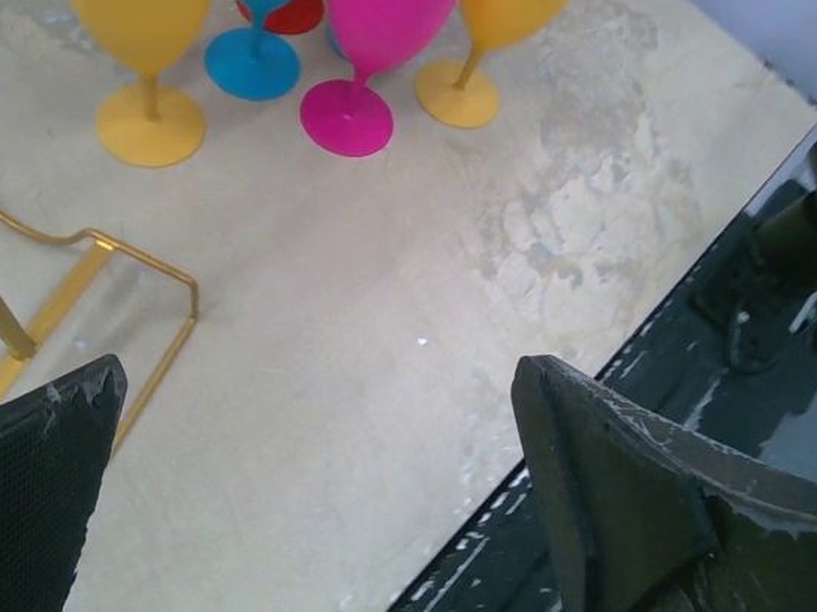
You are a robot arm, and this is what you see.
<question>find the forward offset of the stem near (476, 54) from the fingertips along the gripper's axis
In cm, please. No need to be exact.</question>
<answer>37 cm</answer>
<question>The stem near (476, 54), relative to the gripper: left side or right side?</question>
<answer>Right</answer>
